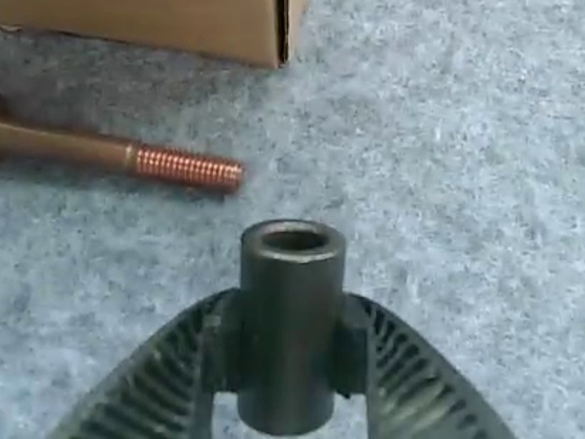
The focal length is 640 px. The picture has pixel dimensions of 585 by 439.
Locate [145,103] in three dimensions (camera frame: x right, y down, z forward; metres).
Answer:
(-0.040, -0.032, 0.181)

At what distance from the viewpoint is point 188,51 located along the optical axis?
0.604 feet

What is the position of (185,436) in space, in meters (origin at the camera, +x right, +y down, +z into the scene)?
(-0.014, 0.029, 0.090)

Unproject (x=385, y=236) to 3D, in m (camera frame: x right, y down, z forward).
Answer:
(0.024, 0.004, 0.167)

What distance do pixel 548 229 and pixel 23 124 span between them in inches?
5.40

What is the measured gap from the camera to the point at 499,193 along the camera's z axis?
0.17 m

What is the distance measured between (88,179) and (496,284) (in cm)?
10.8

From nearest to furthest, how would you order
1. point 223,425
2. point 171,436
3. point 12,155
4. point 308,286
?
point 171,436
point 308,286
point 223,425
point 12,155

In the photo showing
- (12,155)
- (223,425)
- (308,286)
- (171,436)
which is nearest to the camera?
(171,436)

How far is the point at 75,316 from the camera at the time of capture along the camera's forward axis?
161 millimetres

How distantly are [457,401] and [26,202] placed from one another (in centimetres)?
12.3

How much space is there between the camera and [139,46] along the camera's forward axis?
0.19 metres

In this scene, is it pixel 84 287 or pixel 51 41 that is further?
pixel 51 41

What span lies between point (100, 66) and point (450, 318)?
118 millimetres

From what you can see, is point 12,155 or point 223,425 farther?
point 12,155

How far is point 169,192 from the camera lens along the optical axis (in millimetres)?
172

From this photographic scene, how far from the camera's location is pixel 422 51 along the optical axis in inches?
7.31

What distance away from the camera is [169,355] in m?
0.11

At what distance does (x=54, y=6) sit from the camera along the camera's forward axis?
6.82 inches

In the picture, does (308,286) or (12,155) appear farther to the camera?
(12,155)

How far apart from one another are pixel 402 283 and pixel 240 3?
0.263 ft

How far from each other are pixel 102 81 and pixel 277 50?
49 mm

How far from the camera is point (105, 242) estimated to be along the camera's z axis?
167mm
